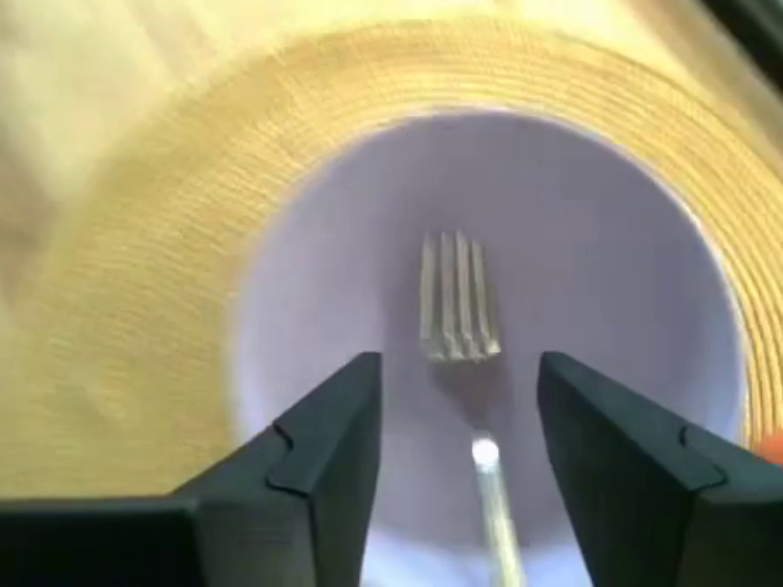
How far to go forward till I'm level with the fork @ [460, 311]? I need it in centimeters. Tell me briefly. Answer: I'd say 8.5 centimeters.
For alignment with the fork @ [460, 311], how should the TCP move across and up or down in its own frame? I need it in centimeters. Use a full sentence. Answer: Move the gripper 0.7 centimeters to the right and 2.5 centimeters down.
